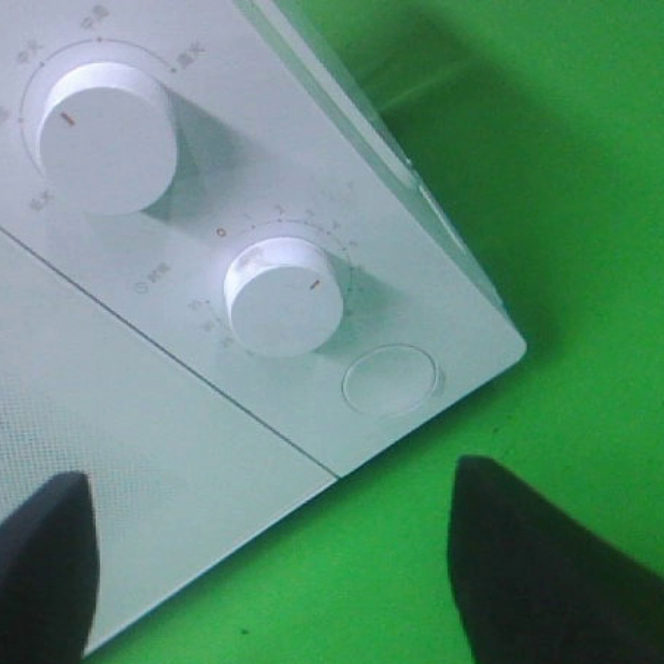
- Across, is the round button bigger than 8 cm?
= No.
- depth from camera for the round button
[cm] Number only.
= 27.2
